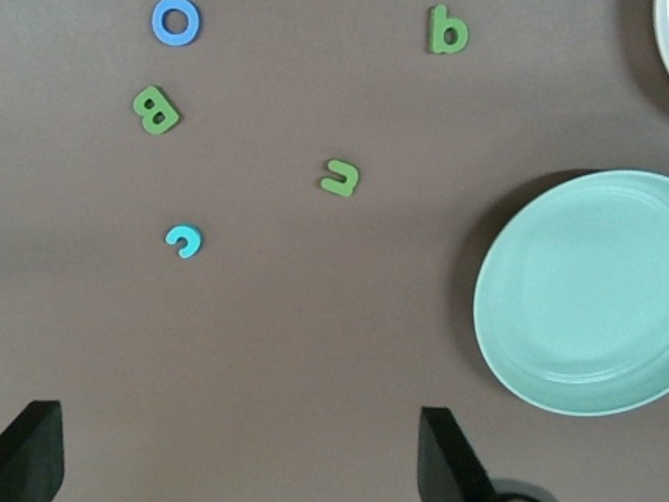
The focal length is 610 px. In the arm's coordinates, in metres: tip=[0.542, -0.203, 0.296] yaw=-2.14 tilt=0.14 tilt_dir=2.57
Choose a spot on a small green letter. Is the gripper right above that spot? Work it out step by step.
Small green letter: at (152, 105)
Going straight down, the gripper lands at: (265, 199)
Gap right in the image ≈ -0.080 m
Gap up in the image ≈ 0.072 m
Image right, in the arm's axes = (cos(yaw), sin(yaw)) = (cos(-2.14), sin(-2.14)) = (-0.539, -0.842)
Image up, in the arm's axes = (-sin(yaw), cos(yaw)) = (0.842, -0.539)
Move = gap right * image right + gap up * image up = -0.080 * (-0.539, -0.842) + 0.072 * (0.842, -0.539) = (0.104, 0.029) m
Goal = tip + move = (0.542, -0.203) + (0.104, 0.029) = (0.646, -0.174) m
Distance to move = sqrt(0.104^2 + 0.029^2) = 0.108 m
Lined up (within 0.02 m)? 0.108 >= 0.02, so no
